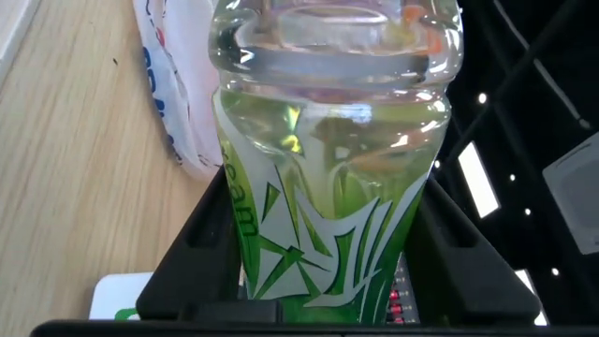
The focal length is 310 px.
closer: the spot at pixel (173, 95) or the spot at pixel (268, 139) ... the spot at pixel (268, 139)
the green-label bottle at (327, 187) z distance from camera ... 7.4 cm
more remote of the spot at pixel (160, 157) and the spot at pixel (260, 184) ... the spot at pixel (160, 157)
camera depth of the spot at pixel (297, 137) ... 7.1 cm
Distance (the spot at pixel (448, 267), the green-label bottle at (327, 187)) ... 3.5 cm
